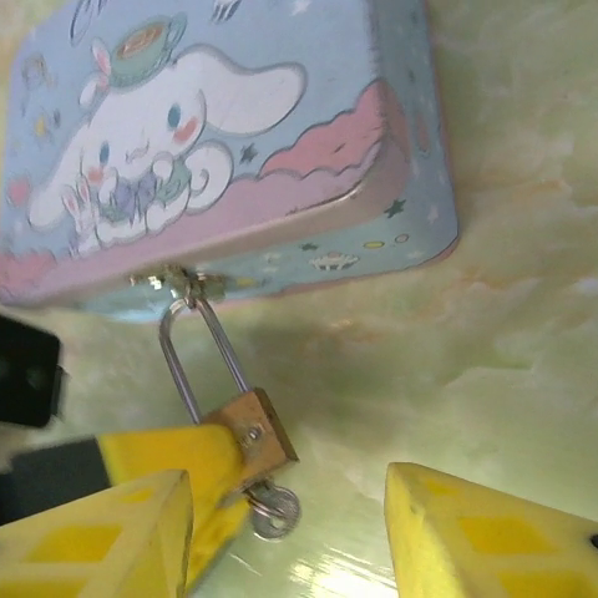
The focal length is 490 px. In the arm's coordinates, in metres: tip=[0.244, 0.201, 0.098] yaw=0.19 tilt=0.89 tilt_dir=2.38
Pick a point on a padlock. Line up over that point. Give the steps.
Padlock: pixel (251, 430)
Spot straight below the gripper: (440, 457)
Gap right in the image ≈ -0.040 m
Gap up in the image ≈ 0.011 m
Image right, in the arm's axes = (cos(yaw), sin(yaw)) = (cos(0.19), sin(0.19)) = (0.982, 0.189)
Image up, in the arm's axes = (-sin(yaw), cos(yaw)) = (-0.189, 0.982)
Move = gap right × image right + gap up × image up = -0.040 × (0.982, 0.189) + 0.011 × (-0.189, 0.982) = (-0.041, 0.003) m
Target = tip + move = (0.244, 0.201) + (-0.041, 0.003) = (0.203, 0.204) m
Length of the move = √((-0.041)² + 0.003²) = 0.041 m
Already lined up (within 0.02 m)? 0.041 ≥ 0.02, so no
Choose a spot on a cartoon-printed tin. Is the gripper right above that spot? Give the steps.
Cartoon-printed tin: pixel (224, 151)
Spot straight below the gripper: (440, 457)
Gap right in the image ≈ -0.027 m
Gap up in the image ≈ 0.088 m
Image right, in the arm's axes = (cos(yaw), sin(yaw)) = (cos(0.19), sin(0.19)) = (0.982, 0.189)
Image up, in the arm's axes = (-sin(yaw), cos(yaw)) = (-0.189, 0.982)
Move = gap right × image right + gap up × image up = -0.027 × (0.982, 0.189) + 0.088 × (-0.189, 0.982) = (-0.043, 0.081) m
Target = tip + move = (0.244, 0.201) + (-0.043, 0.081) = (0.201, 0.282) m
Length of the move = √((-0.043)² + 0.081²) = 0.092 m
Lined up (within 0.02 m)? 0.092 ≥ 0.02, so no
